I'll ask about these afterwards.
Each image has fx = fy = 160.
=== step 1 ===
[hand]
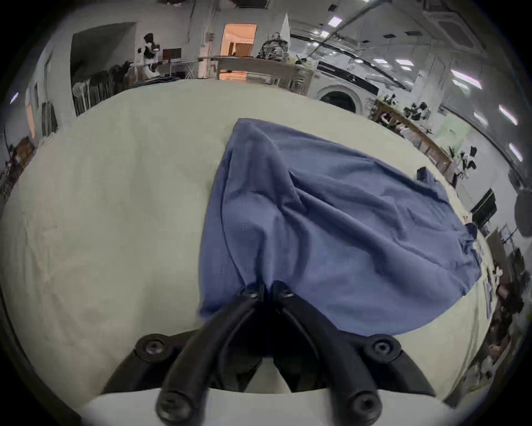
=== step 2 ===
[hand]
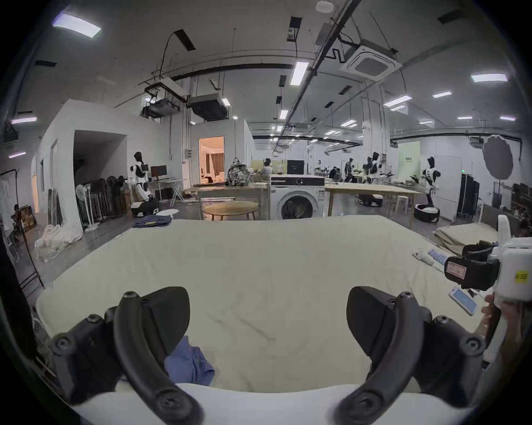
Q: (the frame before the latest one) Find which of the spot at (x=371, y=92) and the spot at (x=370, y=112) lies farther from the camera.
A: the spot at (x=370, y=112)
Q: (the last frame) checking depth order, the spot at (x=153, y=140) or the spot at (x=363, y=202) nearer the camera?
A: the spot at (x=363, y=202)
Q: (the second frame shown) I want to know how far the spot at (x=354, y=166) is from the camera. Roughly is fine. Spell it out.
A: six hundred twenty centimetres
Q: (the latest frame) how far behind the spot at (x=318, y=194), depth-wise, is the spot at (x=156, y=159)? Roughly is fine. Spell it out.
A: three hundred twenty centimetres
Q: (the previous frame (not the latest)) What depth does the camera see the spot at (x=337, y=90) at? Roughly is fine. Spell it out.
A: ninety-six centimetres
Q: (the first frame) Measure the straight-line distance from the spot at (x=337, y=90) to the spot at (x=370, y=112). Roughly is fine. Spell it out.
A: thirty-six centimetres
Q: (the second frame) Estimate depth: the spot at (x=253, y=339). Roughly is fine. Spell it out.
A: twenty-nine centimetres
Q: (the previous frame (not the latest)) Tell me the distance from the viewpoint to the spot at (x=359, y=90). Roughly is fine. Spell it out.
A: ninety centimetres
